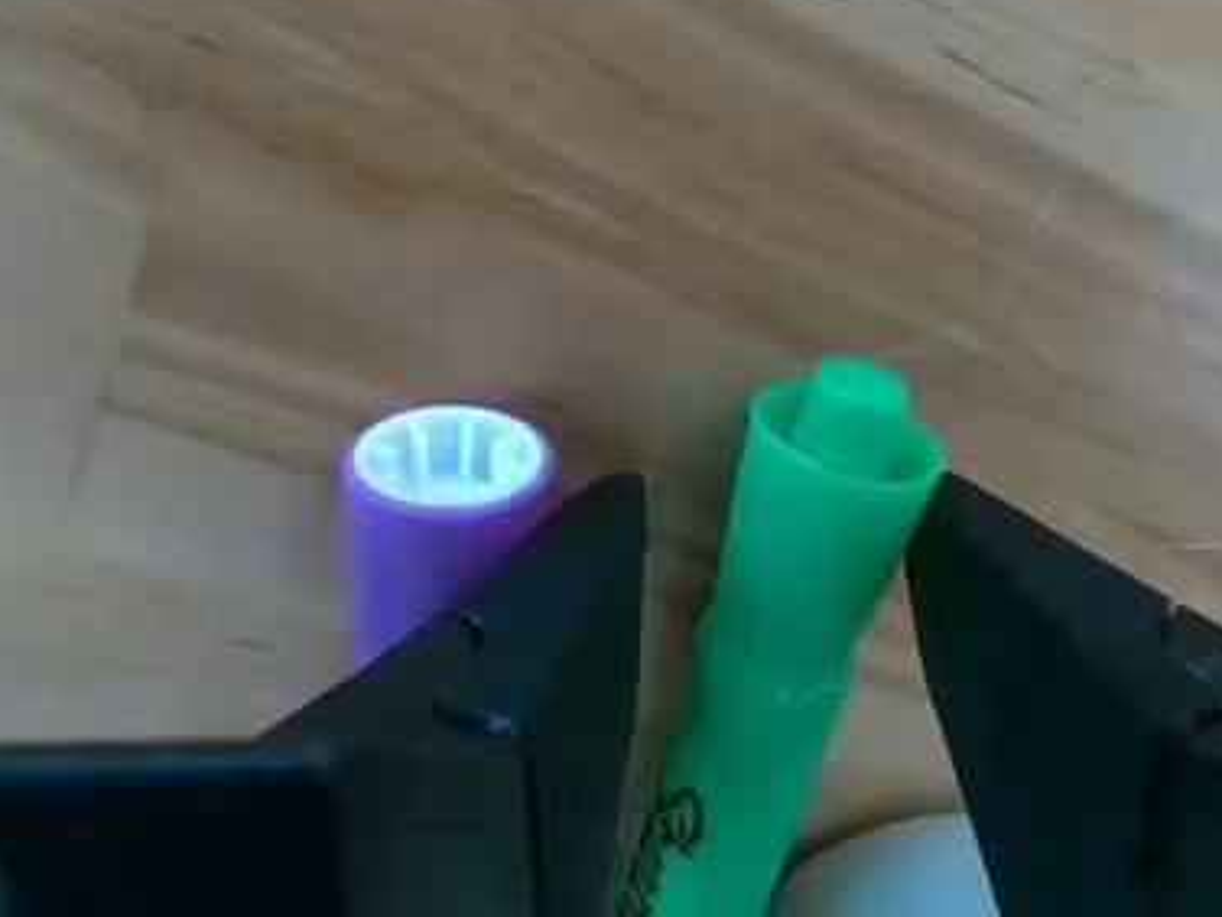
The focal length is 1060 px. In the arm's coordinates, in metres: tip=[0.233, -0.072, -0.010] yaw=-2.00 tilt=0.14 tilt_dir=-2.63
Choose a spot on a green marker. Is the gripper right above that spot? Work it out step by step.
Green marker: pixel (804, 599)
Spot straight below the gripper: (787, 516)
Gap right in the image ≈ 0.000 m
Gap up in the image ≈ -0.001 m
Image right, in the arm's axes = (cos(yaw), sin(yaw)) = (cos(-2.00), sin(-2.00)) = (-0.416, -0.909)
Image up, in the arm's axes = (-sin(yaw), cos(yaw)) = (0.909, -0.416)
Move = gap right × image right + gap up × image up = 0.000 × (-0.416, -0.909) + (-0.001) × (0.909, -0.416) = (-0.001, 0.000) m
Goal = tip + move = (0.233, -0.072) + (-0.001, 0.000) = (0.232, -0.072) m
Distance to move = √((-0.001)² + 0.000²) = 0.001 m
Lined up (within 0.02 m)? 0.001 < 0.02, so yes
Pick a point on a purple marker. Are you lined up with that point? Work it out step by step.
Purple marker: pixel (437, 502)
Spot straight below the gripper: (787, 516)
Gap right in the image ≈ -0.033 m
Gap up in the image ≈ 0.010 m
Image right, in the arm's axes = (cos(yaw), sin(yaw)) = (cos(-2.00), sin(-2.00)) = (-0.416, -0.909)
Image up, in the arm's axes = (-sin(yaw), cos(yaw)) = (0.909, -0.416)
Move = gap right × image right + gap up × image up = -0.033 × (-0.416, -0.909) + 0.010 × (0.909, -0.416) = (0.023, 0.026) m
Goal = tip + move = (0.233, -0.072) + (0.023, 0.026) = (0.256, -0.046) m
Distance to move = √(0.023² + 0.026²) = 0.035 m
Lined up (within 0.02 m)? 0.035 ≥ 0.02, so no
